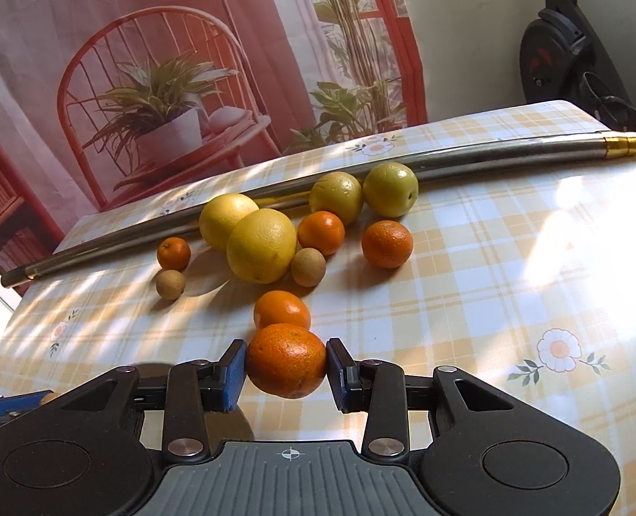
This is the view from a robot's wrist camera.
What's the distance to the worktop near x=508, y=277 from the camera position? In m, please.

Approximately 0.209 meters

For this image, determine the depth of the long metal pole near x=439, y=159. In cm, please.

Approximately 29.0 centimeters

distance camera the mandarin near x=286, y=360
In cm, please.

Approximately 12.1 centimeters

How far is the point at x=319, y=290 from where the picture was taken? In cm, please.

Approximately 25.2 centimeters

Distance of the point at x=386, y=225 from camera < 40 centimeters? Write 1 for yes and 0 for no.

1

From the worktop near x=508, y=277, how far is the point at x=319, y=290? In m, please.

Approximately 0.138 meters

